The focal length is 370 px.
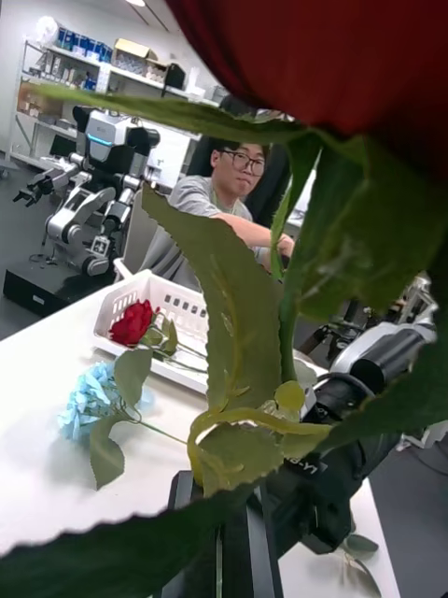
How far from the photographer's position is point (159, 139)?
6.878 feet

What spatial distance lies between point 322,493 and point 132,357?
1.308ft

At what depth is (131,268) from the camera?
5.194ft

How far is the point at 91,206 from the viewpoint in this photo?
7.078 ft

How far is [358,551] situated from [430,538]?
5.134 ft

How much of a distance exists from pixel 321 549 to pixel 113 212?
2.09m

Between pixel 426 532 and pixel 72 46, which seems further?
pixel 72 46

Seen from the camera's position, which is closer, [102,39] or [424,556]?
[424,556]

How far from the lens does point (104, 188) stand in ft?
7.33

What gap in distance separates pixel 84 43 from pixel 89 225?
4.57 meters

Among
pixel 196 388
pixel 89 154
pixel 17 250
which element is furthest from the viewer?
pixel 17 250

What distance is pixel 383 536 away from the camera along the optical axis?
1.830 feet

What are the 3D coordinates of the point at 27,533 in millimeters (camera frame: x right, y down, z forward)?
(-209, 253, 390)

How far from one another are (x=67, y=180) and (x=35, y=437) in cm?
212.1

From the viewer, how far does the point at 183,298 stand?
0.94 m

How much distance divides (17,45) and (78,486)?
6517mm

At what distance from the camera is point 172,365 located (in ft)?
2.55

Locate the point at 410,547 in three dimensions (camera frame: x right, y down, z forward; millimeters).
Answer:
(819, 1079, 1575)

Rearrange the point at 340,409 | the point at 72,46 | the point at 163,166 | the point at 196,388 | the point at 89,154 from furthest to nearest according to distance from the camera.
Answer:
1. the point at 72,46
2. the point at 163,166
3. the point at 89,154
4. the point at 196,388
5. the point at 340,409

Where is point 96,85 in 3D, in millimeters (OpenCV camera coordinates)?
(-1894, -3235, 5481)

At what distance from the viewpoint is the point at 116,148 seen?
6.818 ft

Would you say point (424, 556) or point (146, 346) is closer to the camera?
point (146, 346)

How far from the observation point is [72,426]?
49.7 centimetres
